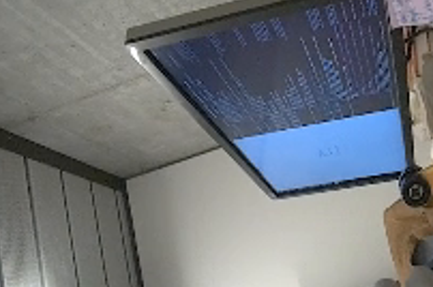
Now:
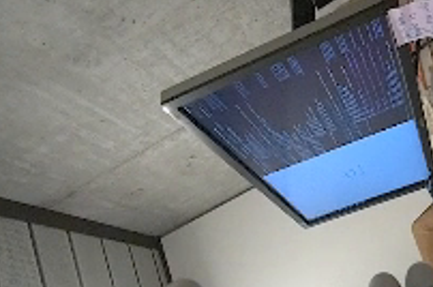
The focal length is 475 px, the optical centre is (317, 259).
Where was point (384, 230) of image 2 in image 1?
[354, 214]
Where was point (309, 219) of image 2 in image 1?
[278, 191]
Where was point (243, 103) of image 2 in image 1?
[217, 59]
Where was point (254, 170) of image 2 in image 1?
[224, 132]
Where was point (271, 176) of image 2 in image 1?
[242, 141]
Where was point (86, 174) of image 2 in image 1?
[51, 100]
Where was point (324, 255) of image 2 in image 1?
[291, 229]
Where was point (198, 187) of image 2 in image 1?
[171, 134]
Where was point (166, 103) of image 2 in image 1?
[132, 43]
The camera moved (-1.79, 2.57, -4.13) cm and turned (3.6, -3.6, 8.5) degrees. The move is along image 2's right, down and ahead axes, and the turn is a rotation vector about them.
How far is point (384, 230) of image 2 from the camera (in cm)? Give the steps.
In image 1: (354, 214)
Lens distortion: small
With the camera's turn undone = (354, 214) rotated by (-3.6, 3.6, -8.5) degrees = (379, 236)
Shift in y = 236 - 230 = 6 px, too small to triangulate
Estimated depth ≈ 232.7 cm
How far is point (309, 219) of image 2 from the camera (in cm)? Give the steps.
In image 1: (278, 191)
Lens distortion: small, but non-square pixels can throw off triangulation
Estimated depth ≈ 121.6 cm
